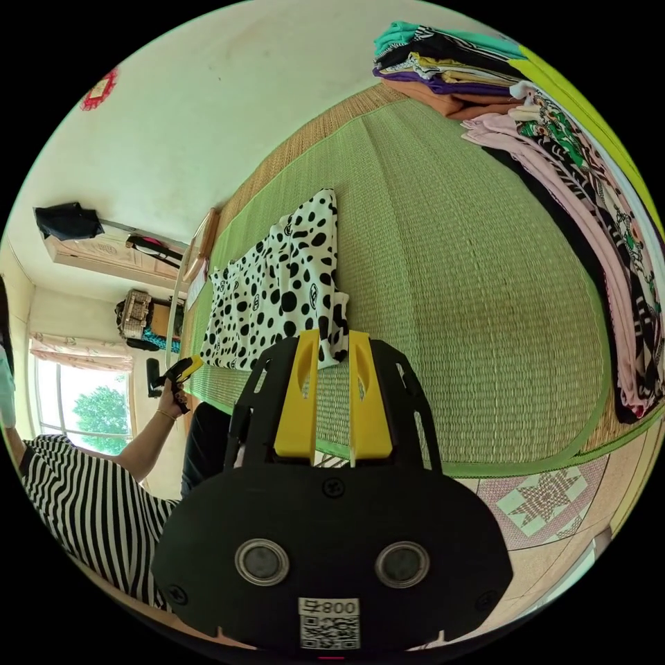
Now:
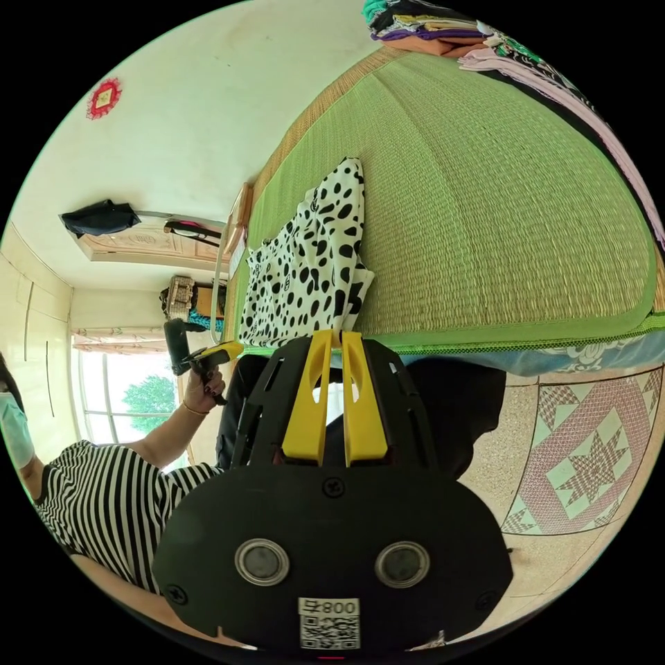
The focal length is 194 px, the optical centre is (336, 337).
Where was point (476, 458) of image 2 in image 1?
hidden
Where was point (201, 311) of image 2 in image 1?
[155, 330]
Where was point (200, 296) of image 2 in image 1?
[155, 314]
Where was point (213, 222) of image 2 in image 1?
[175, 242]
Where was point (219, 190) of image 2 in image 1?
[186, 212]
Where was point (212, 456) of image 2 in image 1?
[167, 482]
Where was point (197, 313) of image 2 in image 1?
[151, 332]
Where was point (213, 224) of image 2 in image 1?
[174, 244]
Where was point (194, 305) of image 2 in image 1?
[148, 323]
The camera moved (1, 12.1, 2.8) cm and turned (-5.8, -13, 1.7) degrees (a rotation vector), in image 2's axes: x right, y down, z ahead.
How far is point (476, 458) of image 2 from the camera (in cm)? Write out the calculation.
Same point in image 1: hidden, so can't triangulate
Estimated depth ≈ 53.8 cm
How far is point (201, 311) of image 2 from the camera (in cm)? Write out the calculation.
Same point in image 1: (155, 330)
Lens distortion: too large to triangulate
Estimated depth ≈ 237.2 cm
